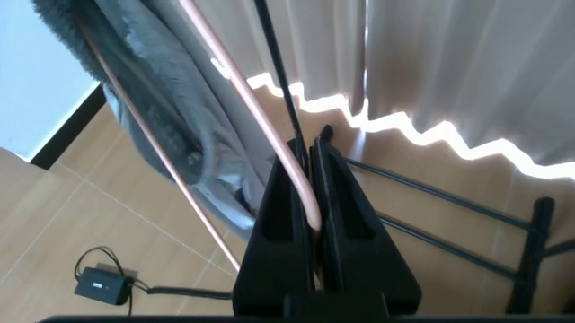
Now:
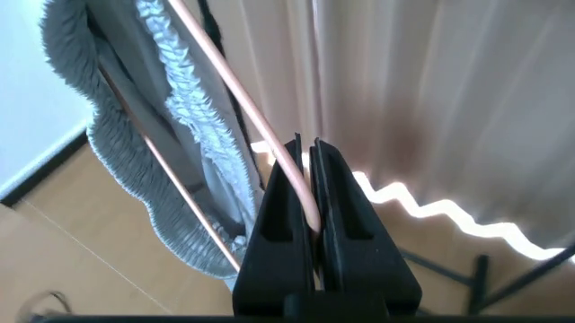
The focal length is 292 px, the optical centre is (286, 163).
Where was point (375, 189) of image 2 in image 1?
[421, 131]
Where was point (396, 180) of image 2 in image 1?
[447, 120]
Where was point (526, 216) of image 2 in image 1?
out of view
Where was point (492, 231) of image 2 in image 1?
[556, 172]
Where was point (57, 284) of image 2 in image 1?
[102, 240]
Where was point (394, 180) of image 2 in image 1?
[445, 120]
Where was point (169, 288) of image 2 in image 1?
[209, 241]
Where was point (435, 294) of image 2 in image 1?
[488, 240]
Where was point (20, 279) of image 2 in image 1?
[68, 236]
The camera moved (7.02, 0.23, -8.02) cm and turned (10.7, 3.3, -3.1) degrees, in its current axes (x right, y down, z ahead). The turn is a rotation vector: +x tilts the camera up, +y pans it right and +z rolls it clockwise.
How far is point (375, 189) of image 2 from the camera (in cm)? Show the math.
Match in image 1: (421, 131)
Lens distortion: small
With the camera's turn undone = (421, 131) rotated by (-10.7, -3.3, 3.1) degrees = (401, 193)
Parallax in x = 401 − 375 = 26 px
Pixels from centre = 401 − 286 = 115 px
Depth = (focal length × move right − pixels from centre × move ahead) ÷ parallax = (292 × 7.02 − 115 × (-8.02)) ÷ 26 = (2049.84 − (-922.3)) ÷ 26 = 2972.14 ÷ 26 = 114.3 cm
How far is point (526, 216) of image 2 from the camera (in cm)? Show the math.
Match in image 1: out of view, so can't triangulate
Estimated depth ≈ 90.0 cm
